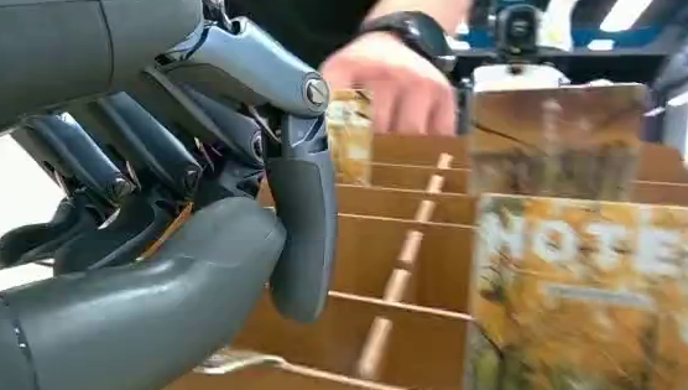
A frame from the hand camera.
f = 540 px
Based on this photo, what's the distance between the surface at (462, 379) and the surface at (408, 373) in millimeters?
13
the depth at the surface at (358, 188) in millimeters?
220
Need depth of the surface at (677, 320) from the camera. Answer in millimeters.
121
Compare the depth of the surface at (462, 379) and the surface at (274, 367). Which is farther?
surface at (462, 379)
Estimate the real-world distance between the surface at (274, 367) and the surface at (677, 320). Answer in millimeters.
85
